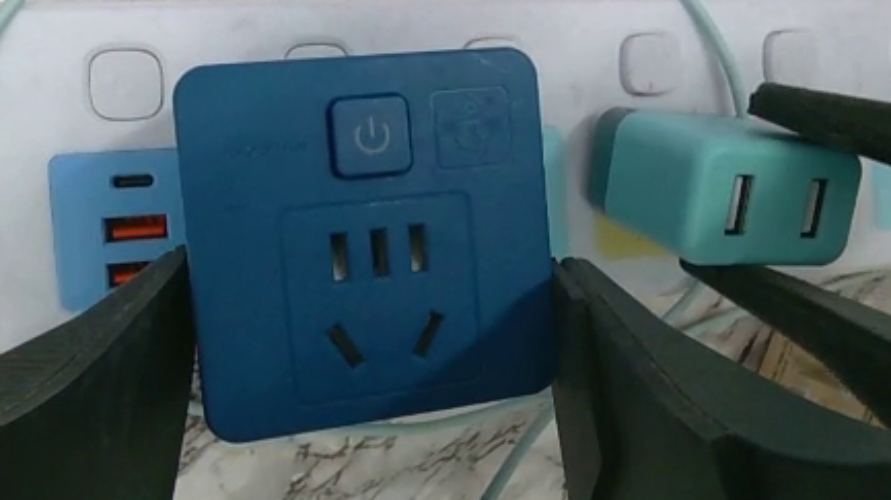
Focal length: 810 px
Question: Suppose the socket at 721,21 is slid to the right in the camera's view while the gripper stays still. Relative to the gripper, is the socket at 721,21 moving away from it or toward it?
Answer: away from it

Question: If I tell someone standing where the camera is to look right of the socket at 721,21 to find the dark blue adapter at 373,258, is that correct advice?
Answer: no

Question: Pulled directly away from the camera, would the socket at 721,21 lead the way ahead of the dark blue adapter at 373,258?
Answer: yes

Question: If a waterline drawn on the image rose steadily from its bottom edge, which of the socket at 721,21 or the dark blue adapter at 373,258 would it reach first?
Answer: the dark blue adapter

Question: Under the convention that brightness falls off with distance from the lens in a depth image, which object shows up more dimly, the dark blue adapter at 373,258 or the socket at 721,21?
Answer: the socket

